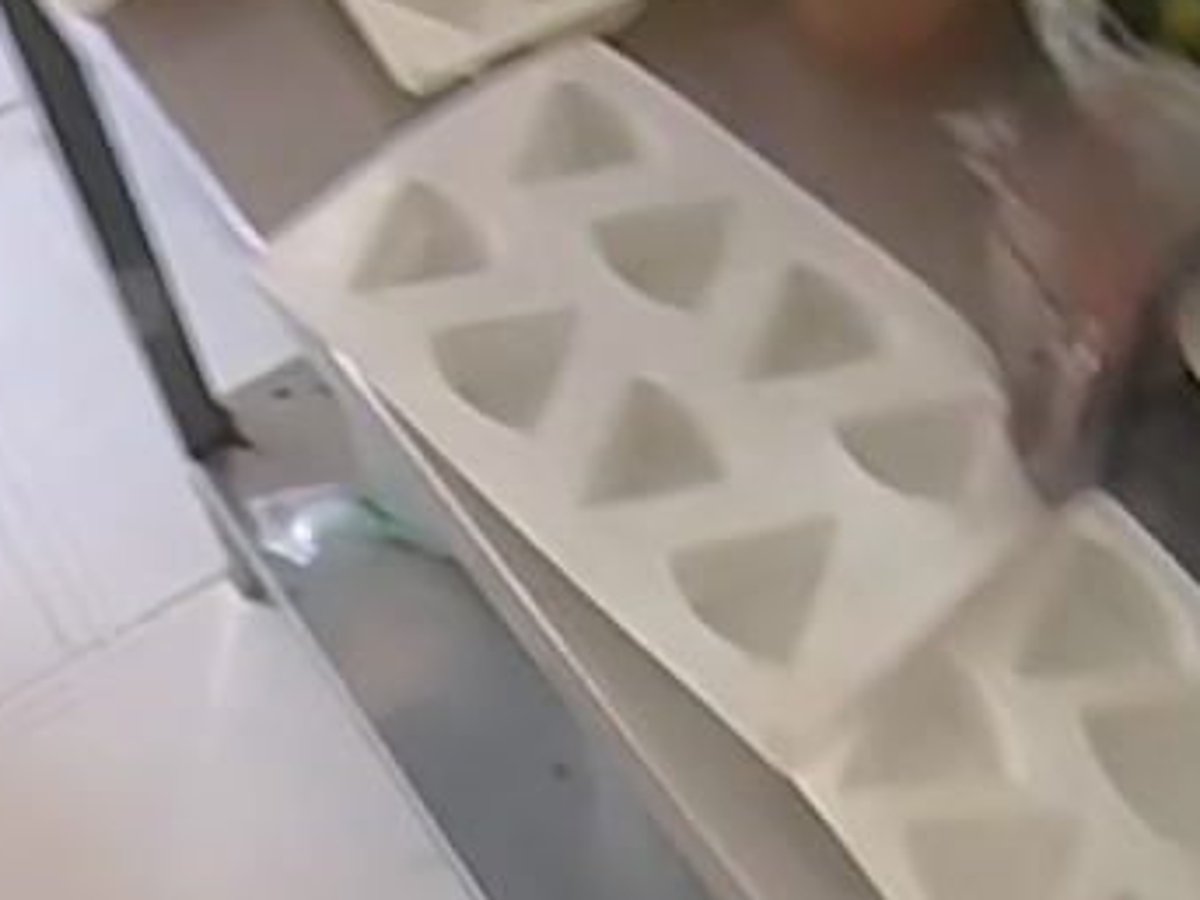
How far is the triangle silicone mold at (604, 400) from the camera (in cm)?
68.8
